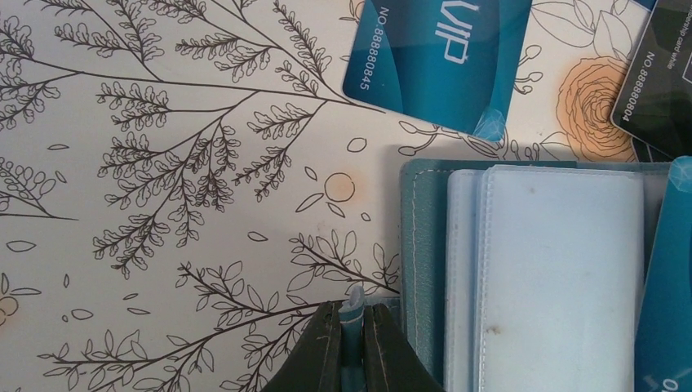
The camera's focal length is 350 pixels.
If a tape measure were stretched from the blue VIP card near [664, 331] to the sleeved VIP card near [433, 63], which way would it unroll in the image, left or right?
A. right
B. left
B. left
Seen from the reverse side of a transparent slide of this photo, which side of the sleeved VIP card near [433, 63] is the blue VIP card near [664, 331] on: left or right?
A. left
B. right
A. left
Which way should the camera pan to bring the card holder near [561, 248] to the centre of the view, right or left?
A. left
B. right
B. right
